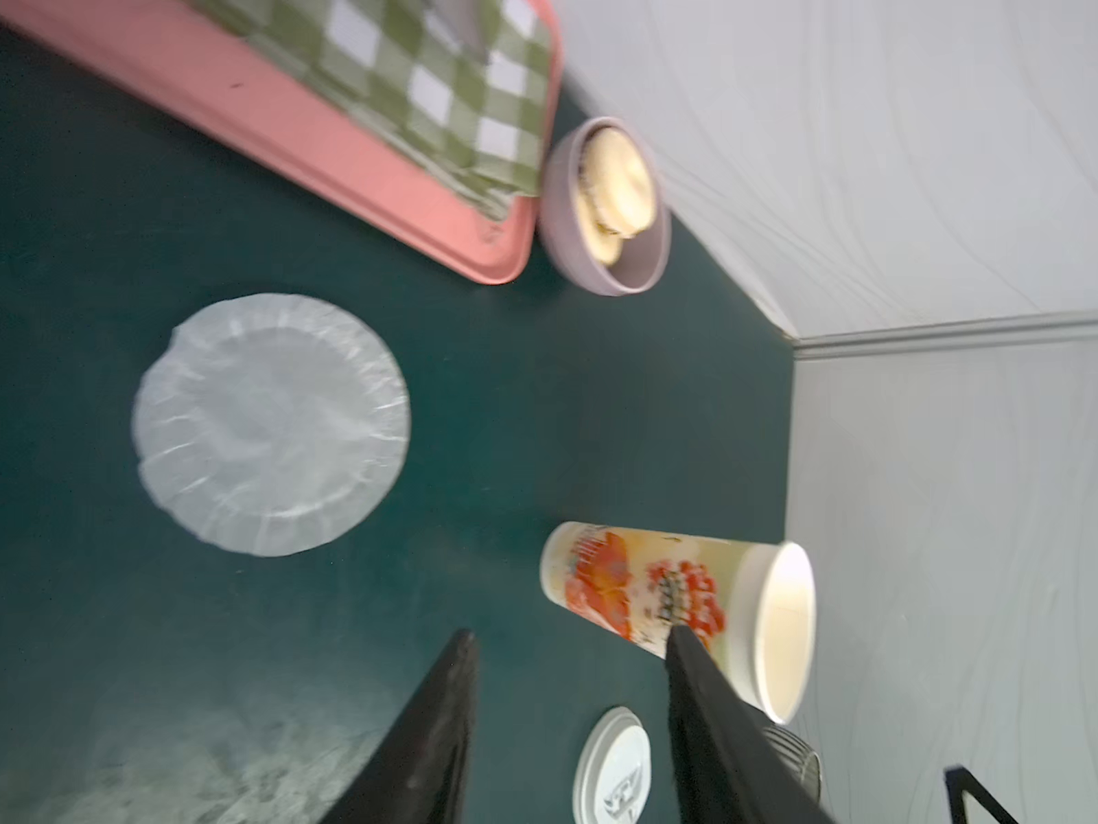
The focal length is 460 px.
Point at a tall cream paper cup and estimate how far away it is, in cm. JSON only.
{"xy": [640, 581], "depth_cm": 27.9}
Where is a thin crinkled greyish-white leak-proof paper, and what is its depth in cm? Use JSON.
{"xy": [270, 424], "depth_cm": 22.1}
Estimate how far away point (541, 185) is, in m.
0.306
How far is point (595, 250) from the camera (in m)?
0.320
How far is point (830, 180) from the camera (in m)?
0.449
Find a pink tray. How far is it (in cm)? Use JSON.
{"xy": [150, 44], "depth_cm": 18.9}
